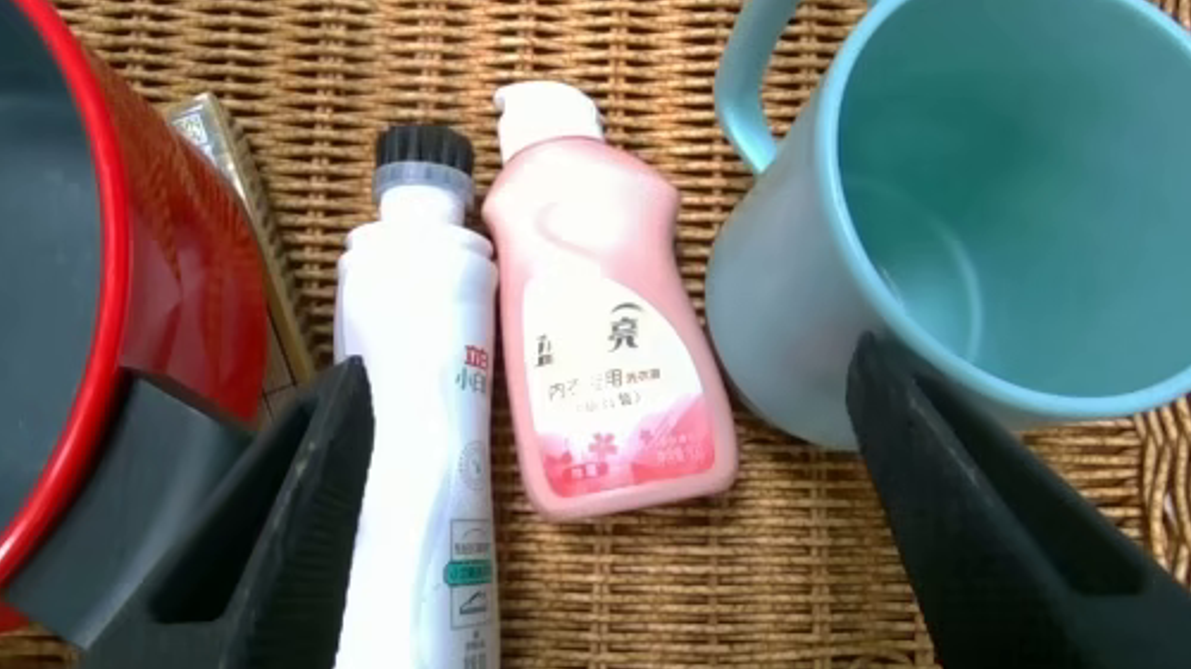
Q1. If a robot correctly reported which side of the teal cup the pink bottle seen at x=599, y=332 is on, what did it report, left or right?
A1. Left.

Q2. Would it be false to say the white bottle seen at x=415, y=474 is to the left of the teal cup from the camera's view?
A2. No.

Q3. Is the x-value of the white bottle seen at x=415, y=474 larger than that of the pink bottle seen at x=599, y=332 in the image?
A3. No.

